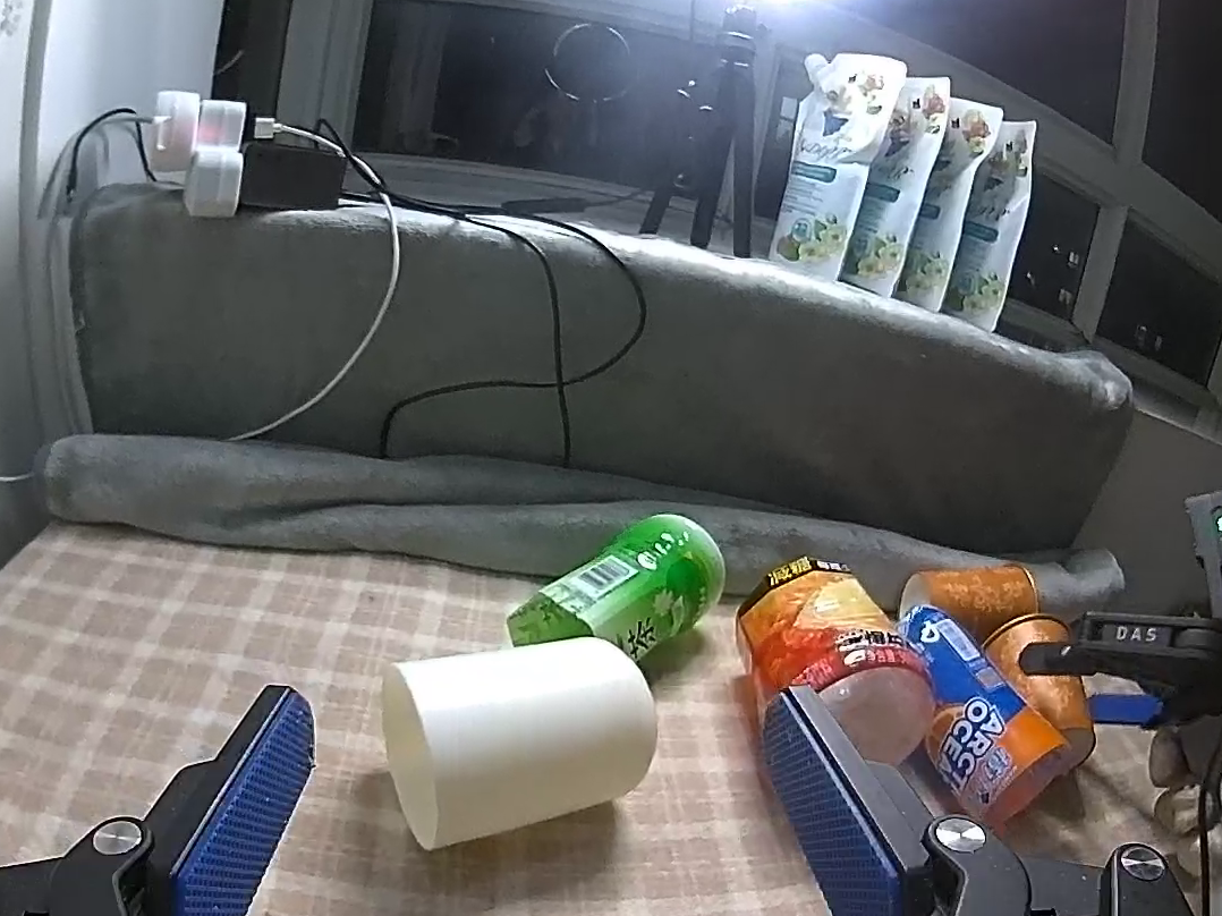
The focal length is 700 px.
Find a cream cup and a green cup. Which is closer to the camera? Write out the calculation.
Cream cup: pixel (518, 737), depth ~ 23.5 cm
Green cup: pixel (626, 587), depth ~ 33.8 cm
Comparison: 23.5 < 33.8
Answer: cream cup
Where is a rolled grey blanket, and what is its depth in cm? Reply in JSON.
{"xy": [348, 490], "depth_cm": 41.2}
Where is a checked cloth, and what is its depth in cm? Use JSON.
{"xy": [100, 662], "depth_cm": 29.7}
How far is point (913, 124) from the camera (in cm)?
51.1
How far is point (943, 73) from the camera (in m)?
0.941
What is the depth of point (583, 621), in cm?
31.1
